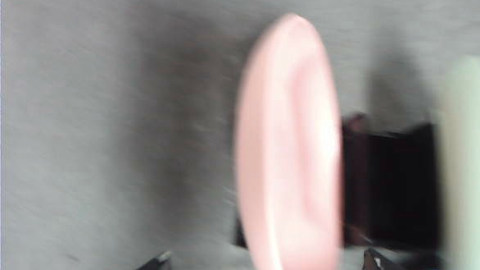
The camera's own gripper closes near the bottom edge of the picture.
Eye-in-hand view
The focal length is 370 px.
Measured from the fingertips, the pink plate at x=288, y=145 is 18.6 centimetres away.
